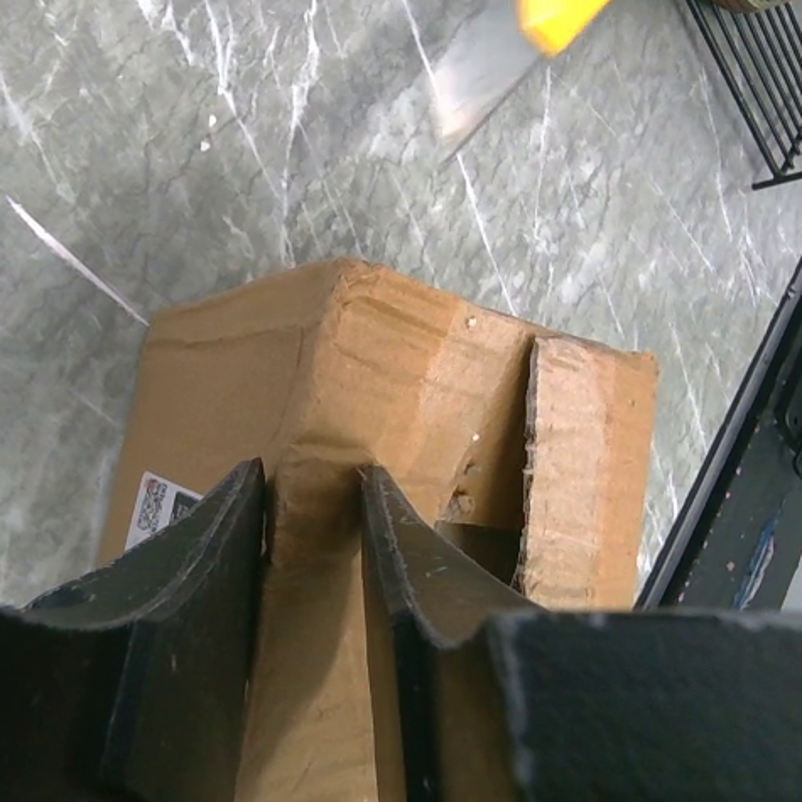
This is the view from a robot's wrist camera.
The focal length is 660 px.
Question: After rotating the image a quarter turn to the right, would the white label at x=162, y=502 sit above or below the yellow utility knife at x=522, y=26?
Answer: above

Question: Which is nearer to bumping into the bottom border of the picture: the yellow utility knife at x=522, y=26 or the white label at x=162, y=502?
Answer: the white label

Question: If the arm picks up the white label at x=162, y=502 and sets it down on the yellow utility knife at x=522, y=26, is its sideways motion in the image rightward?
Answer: yes

